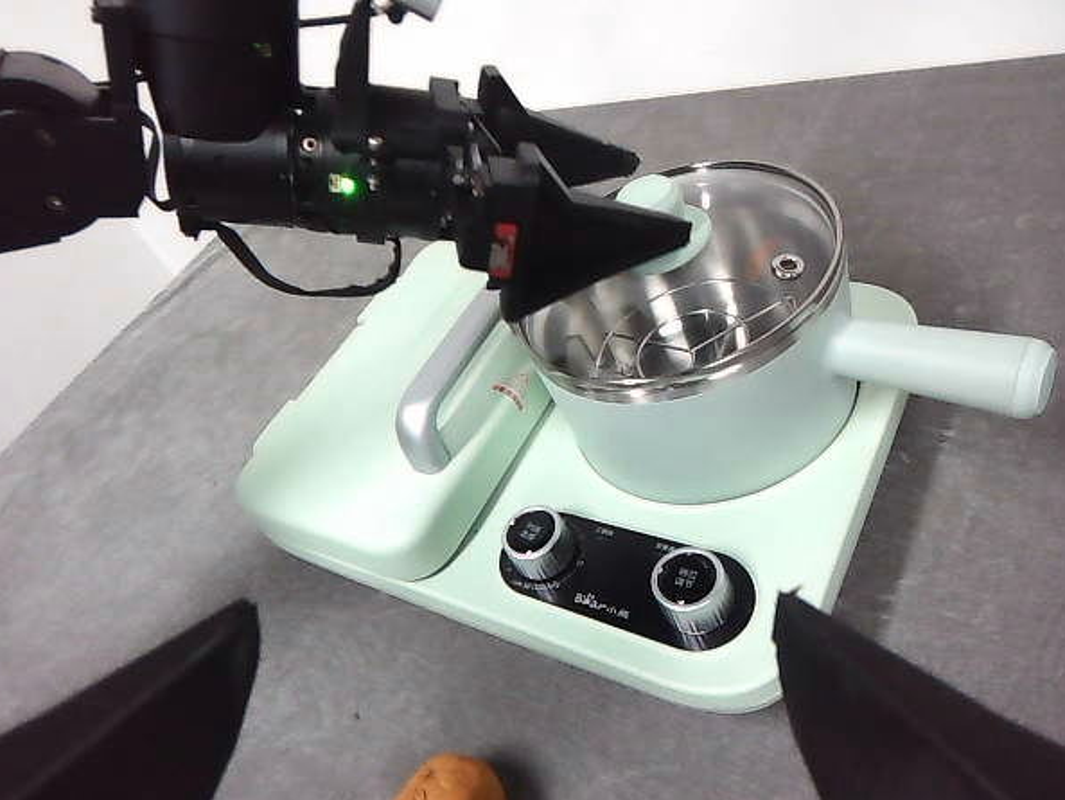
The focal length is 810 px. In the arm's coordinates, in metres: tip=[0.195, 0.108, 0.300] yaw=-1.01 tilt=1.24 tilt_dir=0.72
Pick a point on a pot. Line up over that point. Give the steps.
Pot: at (703, 369)
Spot straight below the gripper: below the picture
Offset right in the picture ≈ 0.027 m
Offset up in the picture ≈ 0.201 m
Picture right, in the arm's axes = (cos(yaw), sin(yaw)) = (cos(-1.01), sin(-1.01)) = (0.532, -0.847)
Picture up, in the arm's axes = (-sin(yaw), cos(yaw)) = (0.847, 0.532)
Move = offset right * picture right + offset up * picture up = 0.027 * (0.532, -0.847) + 0.201 * (0.847, 0.532) = (0.185, 0.084) m
Target = tip + move = (0.195, 0.108) + (0.185, 0.084) = (0.380, 0.192) m
Distance to move = sqrt(0.185^2 + 0.084^2) = 0.203 m
Already lined up (within 0.02 m)? 0.203 >= 0.02, so no
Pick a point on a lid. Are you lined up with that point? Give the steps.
Lid: at (730, 328)
Spot straight below the gripper: below the picture
Offset right in the picture ≈ 0.043 m
Offset up in the picture ≈ 0.248 m
Picture right, in the arm's axes = (cos(yaw), sin(yaw)) = (cos(-1.01), sin(-1.01)) = (0.532, -0.847)
Picture up, in the arm's axes = (-sin(yaw), cos(yaw)) = (0.847, 0.532)
Move = offset right * picture right + offset up * picture up = 0.043 * (0.532, -0.847) + 0.248 * (0.847, 0.532) = (0.233, 0.096) m
Target = tip + move = (0.195, 0.108) + (0.233, 0.096) = (0.428, 0.204) m
Distance to move = sqrt(0.233^2 + 0.096^2) = 0.252 m
Lined up (within 0.02 m)? 0.252 >= 0.02, so no
